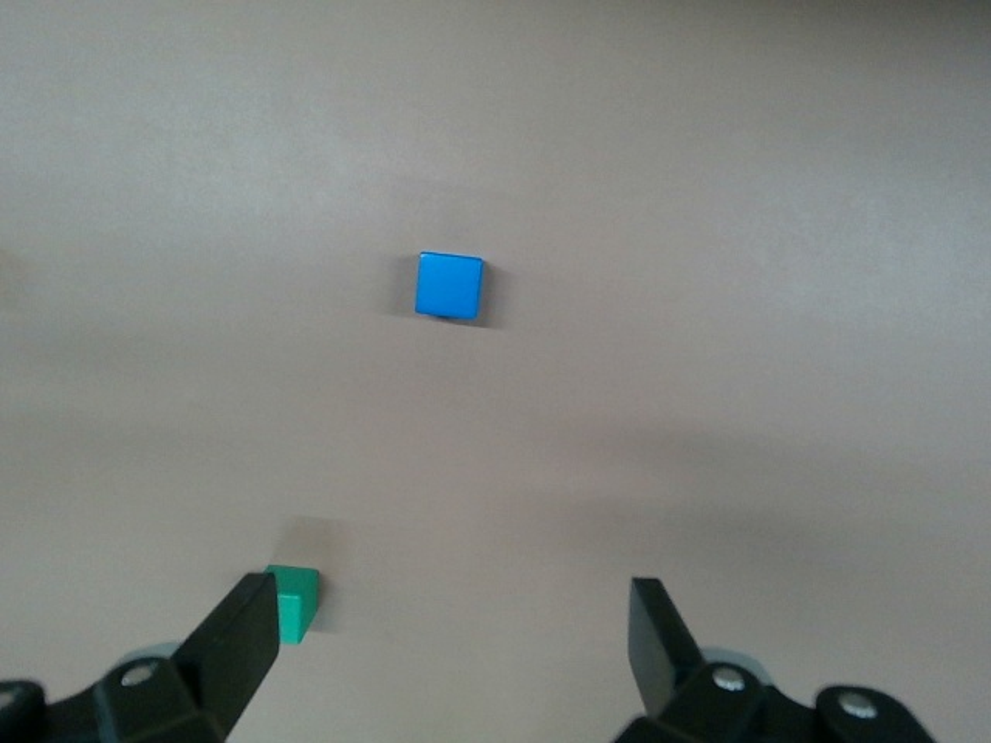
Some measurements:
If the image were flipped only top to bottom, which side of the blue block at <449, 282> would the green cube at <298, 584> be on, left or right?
Left
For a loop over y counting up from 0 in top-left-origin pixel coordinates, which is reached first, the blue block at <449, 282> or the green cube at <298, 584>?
The blue block
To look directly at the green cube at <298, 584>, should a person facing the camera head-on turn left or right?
Right
